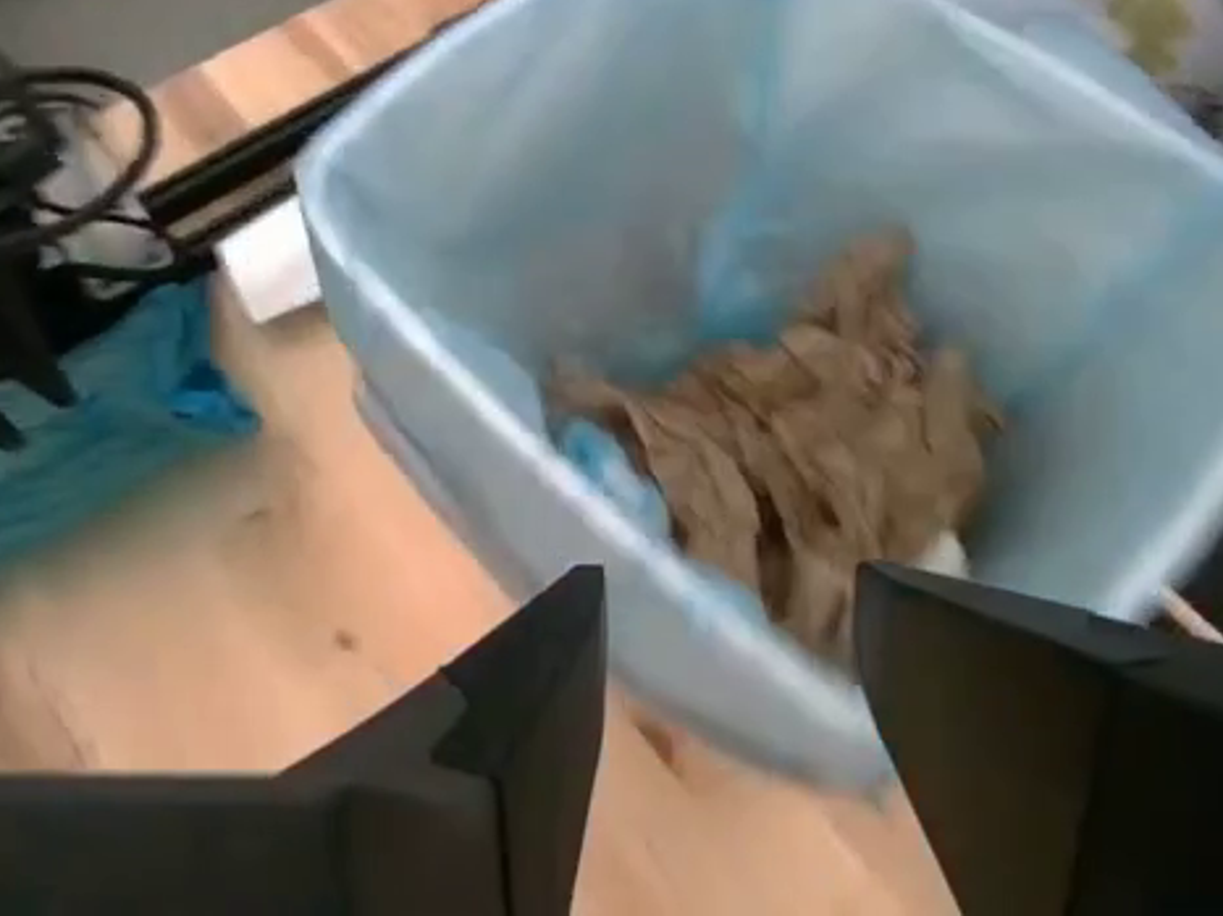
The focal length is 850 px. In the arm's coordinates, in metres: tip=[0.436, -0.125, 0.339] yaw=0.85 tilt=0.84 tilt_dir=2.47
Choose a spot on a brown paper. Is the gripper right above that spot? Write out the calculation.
Brown paper: pixel (807, 442)
Where the gripper would land: (715, 806)
Error right in the image ≈ 0.035 m
Error up in the image ≈ 0.108 m
Image right, in the arm's axes = (cos(yaw), sin(yaw)) = (cos(0.85), sin(0.85)) = (0.660, 0.751)
Image up, in the arm's axes = (-sin(yaw), cos(yaw)) = (-0.751, 0.660)
Move = error right × image right + error up × image up = 0.035 × (0.660, 0.751) + 0.108 × (-0.751, 0.660) = (-0.058, 0.098) m
New position = tip + move = (0.436, -0.125) + (-0.058, 0.098) = (0.378, -0.027) m
Length of the move = √((-0.058)² + 0.098²) = 0.114 m
Lined up (within 0.02 m)? 0.114 ≥ 0.02, so no
